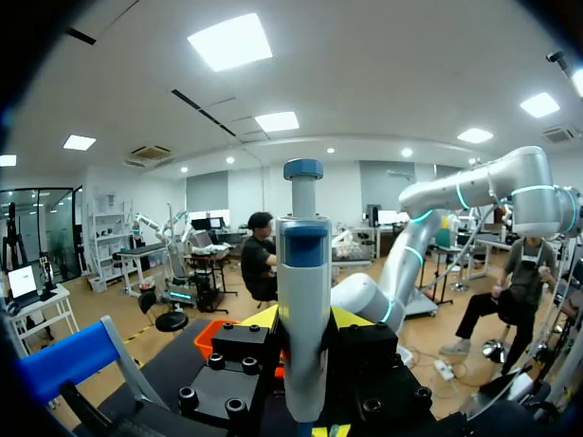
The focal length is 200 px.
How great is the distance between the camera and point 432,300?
1896mm

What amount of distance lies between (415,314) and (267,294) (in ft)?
5.484

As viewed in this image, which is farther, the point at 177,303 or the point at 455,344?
the point at 177,303

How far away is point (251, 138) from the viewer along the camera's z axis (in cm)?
363.6

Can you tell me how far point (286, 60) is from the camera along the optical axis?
1.500 m

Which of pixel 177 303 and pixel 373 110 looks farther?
pixel 373 110

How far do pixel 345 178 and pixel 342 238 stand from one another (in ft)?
10.456

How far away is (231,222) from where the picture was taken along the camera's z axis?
557.1 cm

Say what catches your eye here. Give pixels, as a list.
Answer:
- pipette (303,308)

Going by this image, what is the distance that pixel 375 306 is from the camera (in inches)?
13.56

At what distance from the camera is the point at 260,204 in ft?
17.922

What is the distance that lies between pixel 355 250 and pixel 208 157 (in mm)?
3812

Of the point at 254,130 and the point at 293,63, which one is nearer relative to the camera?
the point at 293,63

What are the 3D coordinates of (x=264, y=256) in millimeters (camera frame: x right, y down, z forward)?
(-235, 333, 1747)

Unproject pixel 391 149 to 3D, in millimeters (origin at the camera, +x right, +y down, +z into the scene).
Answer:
(2196, -1590, 3940)

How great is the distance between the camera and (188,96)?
6.032ft

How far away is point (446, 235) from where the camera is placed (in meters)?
1.893

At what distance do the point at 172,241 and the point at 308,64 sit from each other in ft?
9.232
